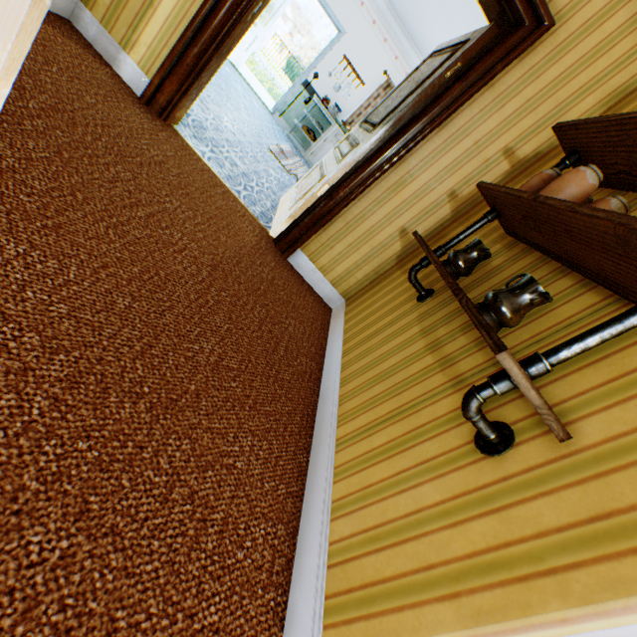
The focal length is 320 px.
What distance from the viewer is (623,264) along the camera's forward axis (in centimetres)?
94

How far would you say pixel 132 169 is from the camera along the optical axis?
6.16ft

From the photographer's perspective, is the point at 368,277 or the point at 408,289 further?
the point at 368,277

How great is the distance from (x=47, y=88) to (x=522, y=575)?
2816mm

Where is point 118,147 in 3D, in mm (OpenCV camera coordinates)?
(-1187, -1015, 1895)

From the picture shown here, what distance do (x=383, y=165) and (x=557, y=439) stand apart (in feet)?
7.31

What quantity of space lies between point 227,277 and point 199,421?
3.34ft

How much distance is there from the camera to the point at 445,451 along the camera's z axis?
113 cm

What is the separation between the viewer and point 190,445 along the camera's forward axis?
1164mm

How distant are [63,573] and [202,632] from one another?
0.41 metres

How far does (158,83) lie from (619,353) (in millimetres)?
3177

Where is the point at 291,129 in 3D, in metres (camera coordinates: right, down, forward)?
(-0.64, -4.43, 7.48)

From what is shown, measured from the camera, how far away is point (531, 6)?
6.64 feet

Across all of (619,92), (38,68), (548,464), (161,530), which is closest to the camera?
(548,464)

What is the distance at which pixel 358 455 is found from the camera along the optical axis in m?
1.42

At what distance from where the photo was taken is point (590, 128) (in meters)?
1.42

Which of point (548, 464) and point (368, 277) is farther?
point (368, 277)

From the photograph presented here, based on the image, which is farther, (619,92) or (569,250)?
(619,92)

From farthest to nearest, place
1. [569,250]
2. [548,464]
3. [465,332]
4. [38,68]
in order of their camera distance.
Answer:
[38,68] → [465,332] → [569,250] → [548,464]

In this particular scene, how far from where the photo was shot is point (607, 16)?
80.4 inches

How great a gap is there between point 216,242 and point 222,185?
3.07 feet

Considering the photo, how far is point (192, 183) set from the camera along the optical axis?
2.38 metres

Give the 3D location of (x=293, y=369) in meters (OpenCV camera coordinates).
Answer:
(-0.16, 0.32, 1.99)
